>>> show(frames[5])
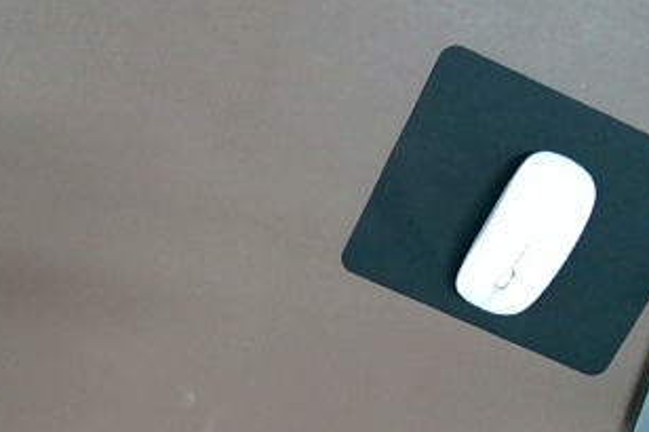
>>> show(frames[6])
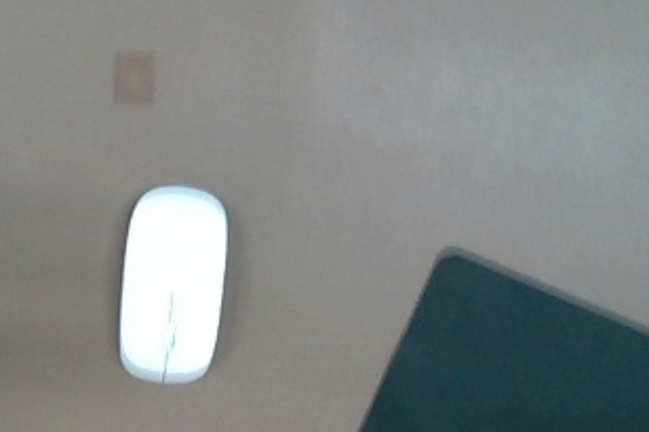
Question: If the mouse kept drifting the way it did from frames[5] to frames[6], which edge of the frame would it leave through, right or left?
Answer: left

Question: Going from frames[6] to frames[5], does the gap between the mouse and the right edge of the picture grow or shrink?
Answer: shrink

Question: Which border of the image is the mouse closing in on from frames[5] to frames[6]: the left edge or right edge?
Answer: left edge

